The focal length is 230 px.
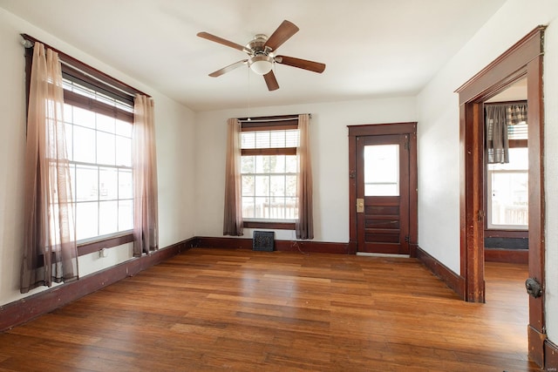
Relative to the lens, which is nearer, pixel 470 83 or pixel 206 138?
pixel 470 83

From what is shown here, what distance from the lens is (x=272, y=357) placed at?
5.35 ft

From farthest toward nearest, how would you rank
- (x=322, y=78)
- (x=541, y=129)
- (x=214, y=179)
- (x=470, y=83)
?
(x=214, y=179) > (x=322, y=78) > (x=470, y=83) > (x=541, y=129)

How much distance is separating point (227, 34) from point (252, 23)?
294 millimetres

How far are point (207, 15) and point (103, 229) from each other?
8.79 feet

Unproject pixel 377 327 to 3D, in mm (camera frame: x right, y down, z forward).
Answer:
(836, 1193, 1976)

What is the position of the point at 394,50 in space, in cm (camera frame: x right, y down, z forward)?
(126, -149, 256)

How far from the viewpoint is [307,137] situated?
13.6ft

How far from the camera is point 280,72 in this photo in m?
3.06

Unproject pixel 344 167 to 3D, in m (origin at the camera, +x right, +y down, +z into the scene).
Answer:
(1.17, -0.33, 4.16)

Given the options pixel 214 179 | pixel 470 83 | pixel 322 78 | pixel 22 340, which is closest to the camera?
pixel 22 340

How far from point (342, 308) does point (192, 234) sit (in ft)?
10.9

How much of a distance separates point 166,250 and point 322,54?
3.66 meters

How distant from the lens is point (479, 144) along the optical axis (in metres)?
2.41

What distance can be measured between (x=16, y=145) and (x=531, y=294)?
424 centimetres

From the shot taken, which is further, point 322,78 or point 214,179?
point 214,179

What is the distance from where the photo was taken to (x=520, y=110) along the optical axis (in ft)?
11.8

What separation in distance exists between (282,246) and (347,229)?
1.22 metres

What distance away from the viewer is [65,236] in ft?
7.30

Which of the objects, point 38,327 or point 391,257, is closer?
point 38,327

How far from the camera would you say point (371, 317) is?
6.95ft

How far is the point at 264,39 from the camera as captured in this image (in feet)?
7.43

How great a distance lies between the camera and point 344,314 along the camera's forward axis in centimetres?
216
